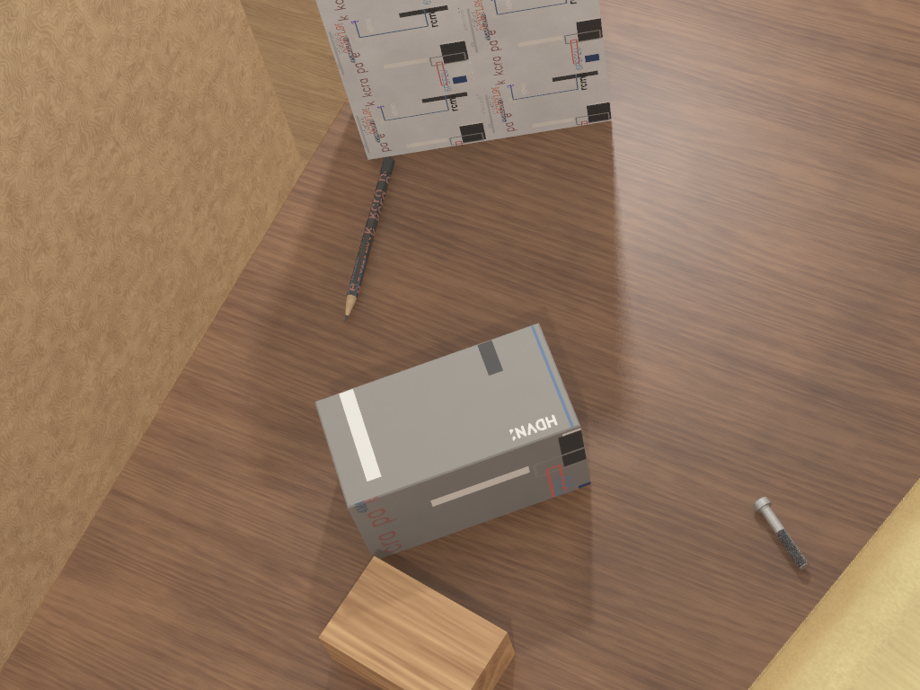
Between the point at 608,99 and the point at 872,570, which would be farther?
the point at 608,99

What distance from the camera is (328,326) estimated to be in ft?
3.295

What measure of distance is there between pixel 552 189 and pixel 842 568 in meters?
0.298

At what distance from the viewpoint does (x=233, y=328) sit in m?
1.013

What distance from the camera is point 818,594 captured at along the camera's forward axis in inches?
34.68

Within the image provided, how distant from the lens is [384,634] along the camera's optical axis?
86.7 cm

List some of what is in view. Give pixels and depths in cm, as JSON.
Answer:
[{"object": "box", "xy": [455, 442], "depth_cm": 87.0}, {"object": "bolt", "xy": [780, 531], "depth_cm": 89.3}]

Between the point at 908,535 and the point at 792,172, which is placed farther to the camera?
the point at 792,172

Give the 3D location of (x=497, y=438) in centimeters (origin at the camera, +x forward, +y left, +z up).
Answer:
(86.7, -1.9, -4.9)

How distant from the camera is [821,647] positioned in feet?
1.305

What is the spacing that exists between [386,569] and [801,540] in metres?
0.224

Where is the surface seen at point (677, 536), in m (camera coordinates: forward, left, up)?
(0.908, -0.119, -0.105)

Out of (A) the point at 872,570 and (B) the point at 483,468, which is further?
(B) the point at 483,468

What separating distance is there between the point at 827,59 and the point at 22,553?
830 millimetres

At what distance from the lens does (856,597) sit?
0.402m

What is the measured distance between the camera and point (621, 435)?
0.942 m

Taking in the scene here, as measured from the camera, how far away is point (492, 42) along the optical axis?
971 millimetres

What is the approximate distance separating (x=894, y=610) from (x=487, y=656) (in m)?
0.478
